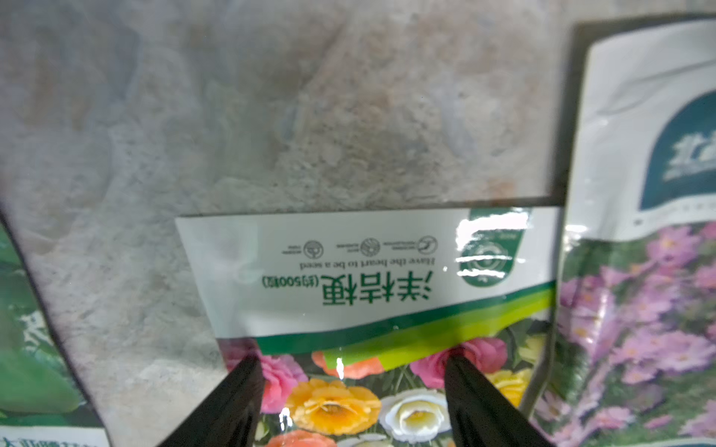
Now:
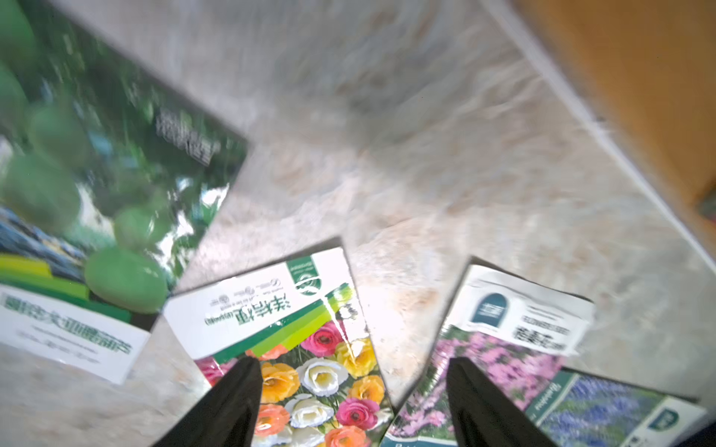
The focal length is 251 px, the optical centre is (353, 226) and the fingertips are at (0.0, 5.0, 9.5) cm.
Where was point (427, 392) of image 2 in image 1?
[575, 391]
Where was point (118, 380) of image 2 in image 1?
out of view
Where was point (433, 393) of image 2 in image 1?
[589, 389]
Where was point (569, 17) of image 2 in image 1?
out of view
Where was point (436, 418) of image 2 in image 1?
[610, 418]
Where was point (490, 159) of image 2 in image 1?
out of view
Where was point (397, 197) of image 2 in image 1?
out of view
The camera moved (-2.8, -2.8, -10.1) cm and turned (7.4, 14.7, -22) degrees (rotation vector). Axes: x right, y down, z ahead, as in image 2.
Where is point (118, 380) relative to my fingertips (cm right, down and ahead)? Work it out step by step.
Match in image 1: out of view, so can't triangulate
Depth by eye ≈ 17.0 cm
Right of the camera ≈ -16.0 cm
Down from the camera ≈ 9.7 cm
From the fingertips = (right, down, depth) − fingertips = (-16.0, 9.7, 17.0) − (0.0, 5.0, 9.5) = (-16.0, 4.7, 7.5) cm
Would closing now pinch that exact spot? no
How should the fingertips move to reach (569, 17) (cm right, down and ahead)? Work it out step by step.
Match in image 1: out of view, so can't triangulate
Depth by eye ≈ 11.8 cm
Right of the camera ≈ 10.2 cm
Down from the camera ≈ -9.3 cm
From the fingertips = (right, down, depth) − fingertips = (10.2, -9.3, 11.8) − (0.0, 5.0, 9.5) = (10.2, -14.3, 2.3) cm
Would closing now pinch that exact spot? no
